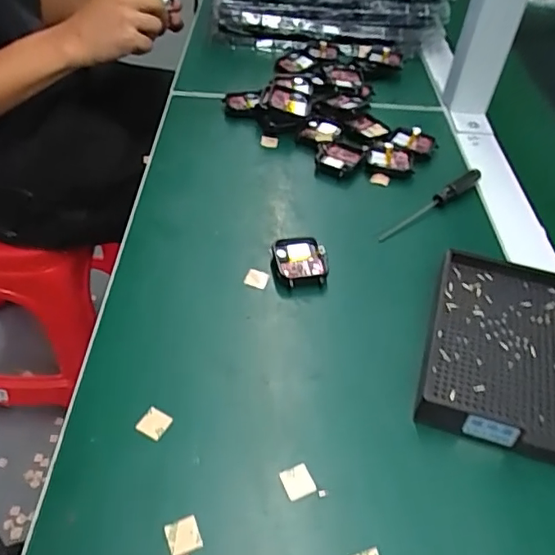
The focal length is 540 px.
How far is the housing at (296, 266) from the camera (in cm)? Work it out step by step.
Edge pixels: (272, 263), (327, 263)
Real size parallel to the image plane ≈ 4.1 cm
Size in pixels = 327 - 272 = 55 px
Depth = focal length × real size / size in pixels = 540 × 4.1 / 55 = 40.3 cm
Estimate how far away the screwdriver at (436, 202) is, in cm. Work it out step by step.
Edge pixels: (378, 238), (481, 174)
Real size parallel to the image plane ≈ 10.3 cm
Size in pixels = √((481 - 378)² + (238 - 174)²) = 121 px
Depth = focal length × real size / size in pixels = 540 × 10.3 / 121 = 46.0 cm
